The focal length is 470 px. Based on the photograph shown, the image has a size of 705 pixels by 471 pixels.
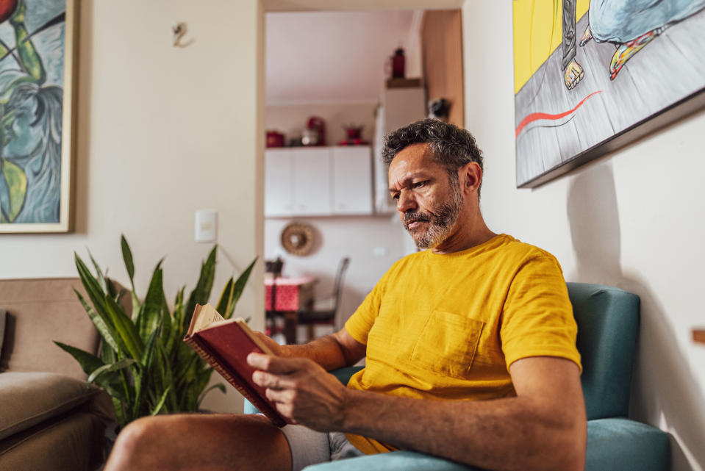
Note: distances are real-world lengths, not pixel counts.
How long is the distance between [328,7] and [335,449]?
7.13 feet

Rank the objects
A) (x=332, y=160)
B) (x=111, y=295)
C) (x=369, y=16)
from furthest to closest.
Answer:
(x=332, y=160)
(x=369, y=16)
(x=111, y=295)

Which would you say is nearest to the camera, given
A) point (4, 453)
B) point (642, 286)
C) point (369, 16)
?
point (642, 286)

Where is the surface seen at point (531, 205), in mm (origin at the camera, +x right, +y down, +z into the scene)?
(580, -98, 1509)

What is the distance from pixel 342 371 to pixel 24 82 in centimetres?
211

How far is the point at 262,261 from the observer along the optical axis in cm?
234

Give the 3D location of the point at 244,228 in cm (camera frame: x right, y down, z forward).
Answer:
(-52, -3, 223)

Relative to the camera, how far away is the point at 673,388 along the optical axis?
85 centimetres

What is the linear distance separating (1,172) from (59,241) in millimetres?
413

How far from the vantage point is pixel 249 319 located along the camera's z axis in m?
2.12

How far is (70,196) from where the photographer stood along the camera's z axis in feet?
7.17

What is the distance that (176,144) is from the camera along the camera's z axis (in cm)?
226

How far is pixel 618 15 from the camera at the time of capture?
890 mm

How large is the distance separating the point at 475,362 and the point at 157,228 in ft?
5.82

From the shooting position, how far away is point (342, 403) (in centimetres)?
77

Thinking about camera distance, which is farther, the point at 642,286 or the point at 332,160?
the point at 332,160

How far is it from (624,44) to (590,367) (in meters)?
0.63

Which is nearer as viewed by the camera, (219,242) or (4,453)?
(4,453)

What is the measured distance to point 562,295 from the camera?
2.88 feet

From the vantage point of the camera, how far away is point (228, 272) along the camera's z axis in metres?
2.21

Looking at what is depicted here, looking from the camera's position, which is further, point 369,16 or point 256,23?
point 369,16

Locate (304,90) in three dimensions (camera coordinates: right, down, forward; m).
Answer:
(-0.60, -1.82, 5.87)

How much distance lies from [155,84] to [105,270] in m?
0.93
